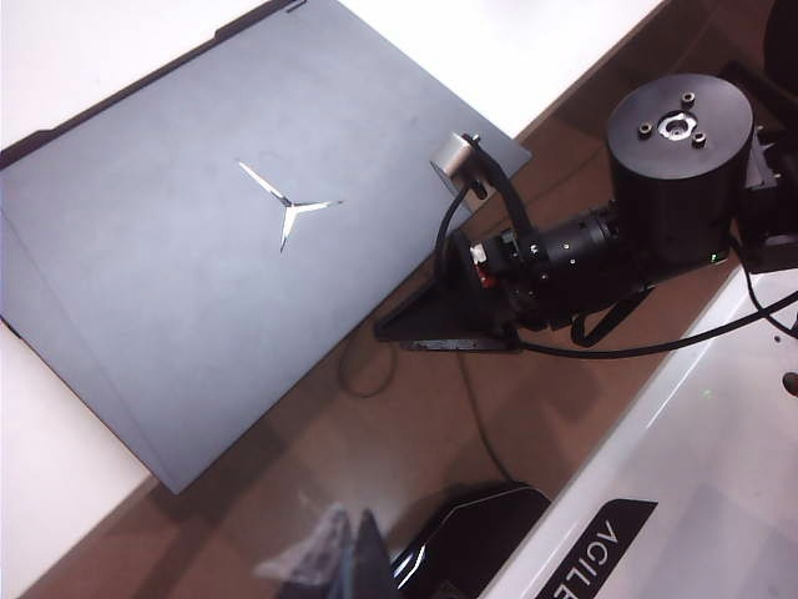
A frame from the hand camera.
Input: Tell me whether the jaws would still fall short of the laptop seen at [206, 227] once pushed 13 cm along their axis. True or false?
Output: True
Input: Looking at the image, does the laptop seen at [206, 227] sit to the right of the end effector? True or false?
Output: False
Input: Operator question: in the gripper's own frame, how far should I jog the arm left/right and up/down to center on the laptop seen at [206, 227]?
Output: Left 13.5 cm, then down 6.7 cm
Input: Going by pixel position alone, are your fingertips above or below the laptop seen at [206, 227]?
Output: Below
